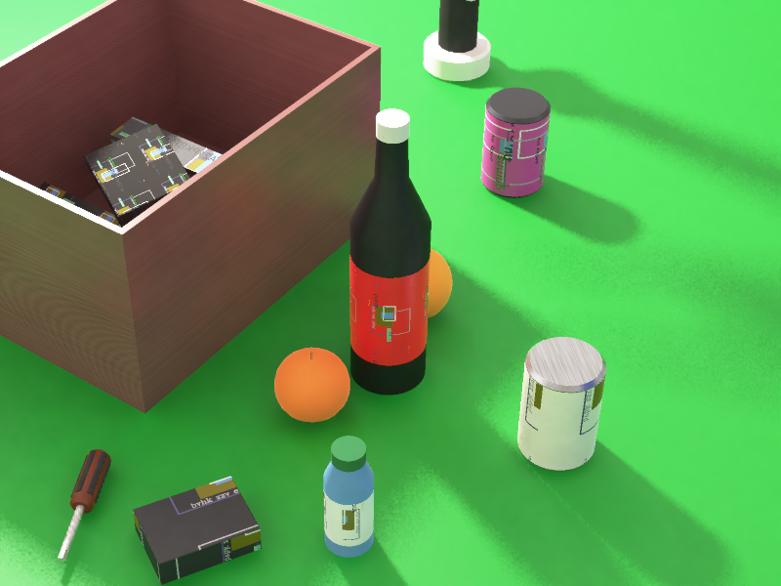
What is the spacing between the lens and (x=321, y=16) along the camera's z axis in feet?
6.65

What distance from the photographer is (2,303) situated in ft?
4.81

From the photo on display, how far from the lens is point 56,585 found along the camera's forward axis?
4.121 ft

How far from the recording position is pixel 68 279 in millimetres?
1369

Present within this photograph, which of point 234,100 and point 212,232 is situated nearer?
point 212,232

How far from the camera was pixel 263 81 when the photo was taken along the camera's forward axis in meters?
1.66

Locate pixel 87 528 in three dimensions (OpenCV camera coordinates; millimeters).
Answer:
(-272, 212, 1305)

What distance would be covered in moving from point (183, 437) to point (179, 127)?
52.3cm

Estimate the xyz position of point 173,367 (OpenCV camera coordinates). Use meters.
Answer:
(-0.214, 0.073, 1.430)

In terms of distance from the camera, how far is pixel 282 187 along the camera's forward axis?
1474 mm

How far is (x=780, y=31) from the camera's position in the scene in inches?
79.21

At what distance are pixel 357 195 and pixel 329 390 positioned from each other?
0.31 metres

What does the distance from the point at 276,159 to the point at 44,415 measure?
33.8 cm

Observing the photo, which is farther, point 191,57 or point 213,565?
point 191,57

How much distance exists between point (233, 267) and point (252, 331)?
0.297ft

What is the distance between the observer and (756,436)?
4.620 feet

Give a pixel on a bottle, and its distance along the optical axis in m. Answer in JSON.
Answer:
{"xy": [349, 498], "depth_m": 1.236}

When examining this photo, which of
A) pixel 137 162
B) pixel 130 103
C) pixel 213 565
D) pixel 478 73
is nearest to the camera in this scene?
pixel 213 565
